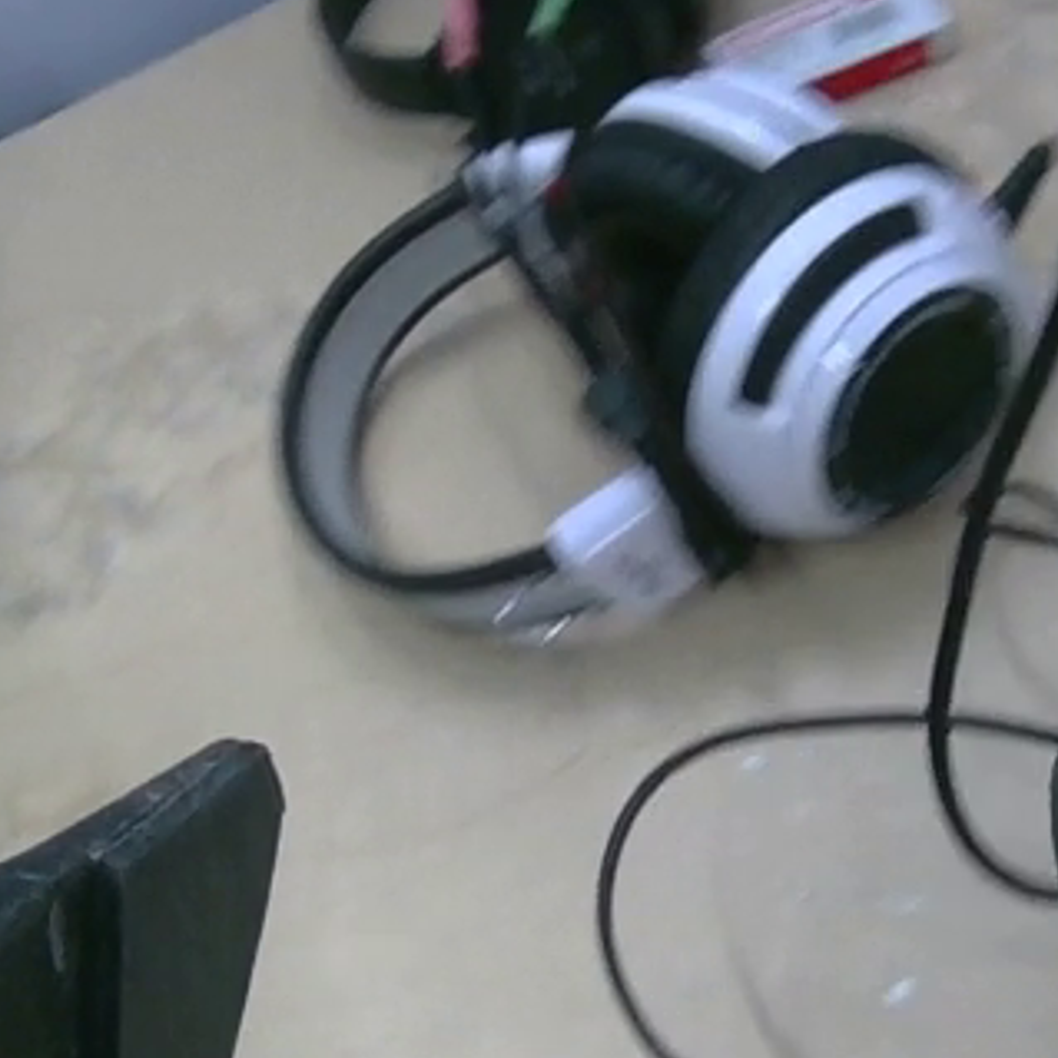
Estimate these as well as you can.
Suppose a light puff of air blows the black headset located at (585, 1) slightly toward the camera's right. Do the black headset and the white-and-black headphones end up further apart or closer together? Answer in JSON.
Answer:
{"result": "closer together"}
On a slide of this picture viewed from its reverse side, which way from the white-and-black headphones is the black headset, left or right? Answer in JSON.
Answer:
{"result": "right"}
